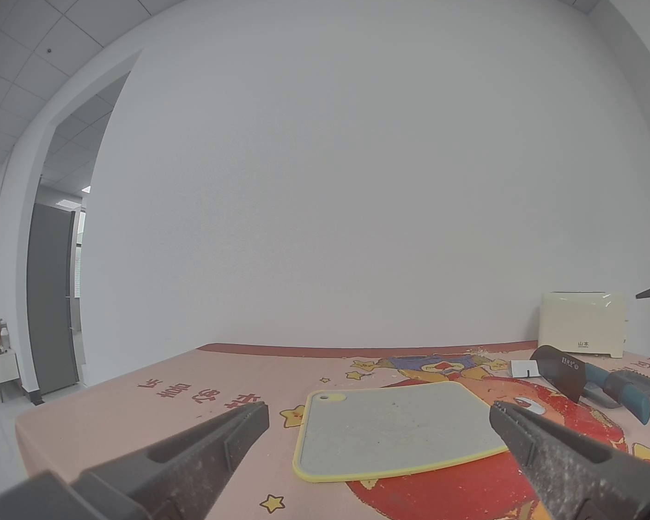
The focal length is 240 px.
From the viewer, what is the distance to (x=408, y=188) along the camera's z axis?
0.672m

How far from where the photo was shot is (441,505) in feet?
0.367

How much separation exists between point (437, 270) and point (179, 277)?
2.709 feet

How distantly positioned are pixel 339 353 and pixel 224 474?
569 mm

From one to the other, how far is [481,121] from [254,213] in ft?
2.632

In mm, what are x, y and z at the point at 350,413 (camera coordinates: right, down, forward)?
(29, 206, 283)

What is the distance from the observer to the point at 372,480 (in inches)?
6.19

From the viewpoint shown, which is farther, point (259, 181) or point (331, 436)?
point (259, 181)

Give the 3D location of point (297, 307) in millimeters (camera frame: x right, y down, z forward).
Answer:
(-81, 136, 689)

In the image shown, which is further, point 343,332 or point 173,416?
point 343,332

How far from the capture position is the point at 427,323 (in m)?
0.612

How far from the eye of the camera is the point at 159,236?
81.7cm

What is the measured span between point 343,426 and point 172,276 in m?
0.784

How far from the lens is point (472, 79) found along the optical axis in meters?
0.653

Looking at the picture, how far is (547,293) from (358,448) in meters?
0.583

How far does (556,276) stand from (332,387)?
76.0 cm

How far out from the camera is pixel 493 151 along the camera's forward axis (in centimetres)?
63.1

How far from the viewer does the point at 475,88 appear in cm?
65.0

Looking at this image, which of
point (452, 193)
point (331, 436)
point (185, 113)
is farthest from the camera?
point (185, 113)

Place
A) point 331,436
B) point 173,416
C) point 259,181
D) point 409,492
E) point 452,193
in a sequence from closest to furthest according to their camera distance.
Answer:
point 409,492 → point 331,436 → point 173,416 → point 452,193 → point 259,181

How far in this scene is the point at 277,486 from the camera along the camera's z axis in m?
0.157

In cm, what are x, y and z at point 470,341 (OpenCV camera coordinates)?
(41.1, 23.0, 58.0)
